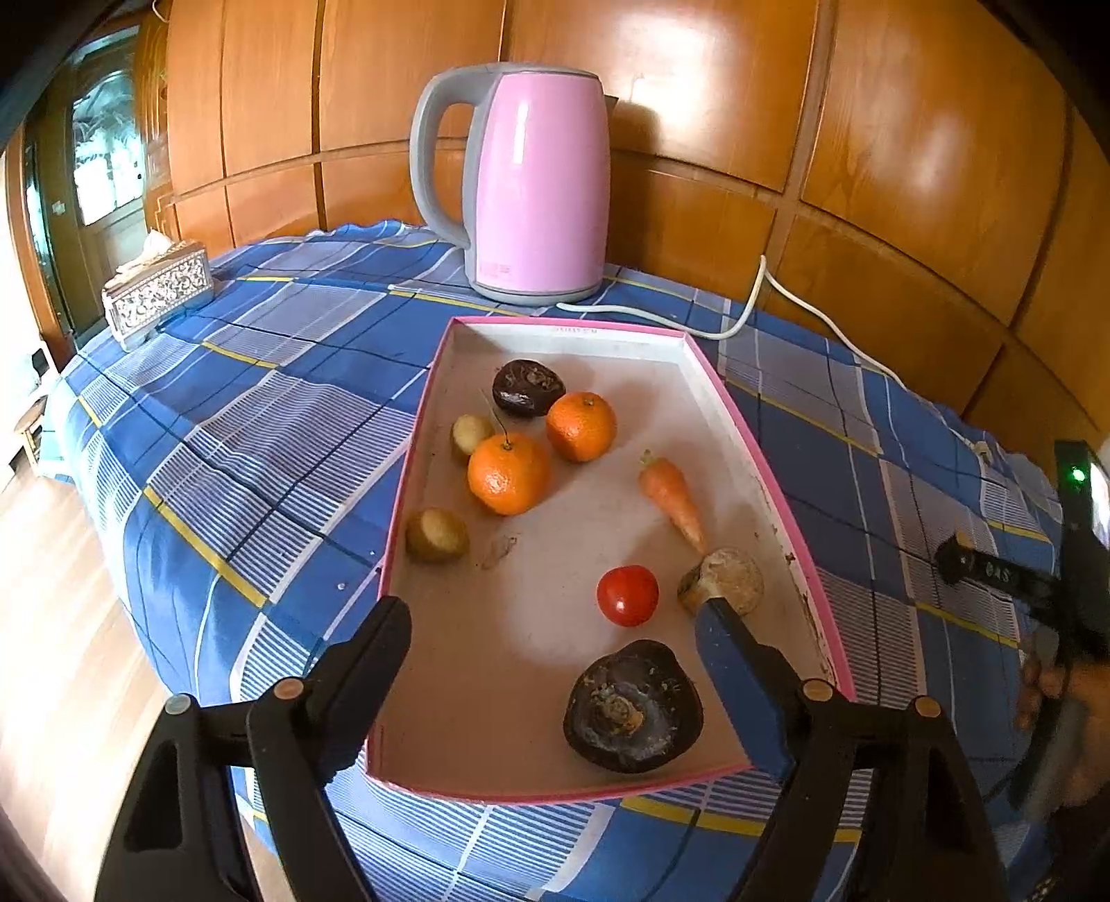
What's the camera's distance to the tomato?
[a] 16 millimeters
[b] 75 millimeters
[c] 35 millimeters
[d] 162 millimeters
[d] 162 millimeters
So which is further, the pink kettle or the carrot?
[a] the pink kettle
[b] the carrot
[a] the pink kettle
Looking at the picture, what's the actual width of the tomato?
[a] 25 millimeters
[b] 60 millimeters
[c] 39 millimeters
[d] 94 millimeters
[a] 25 millimeters
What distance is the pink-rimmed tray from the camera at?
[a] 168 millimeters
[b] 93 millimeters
[a] 168 millimeters
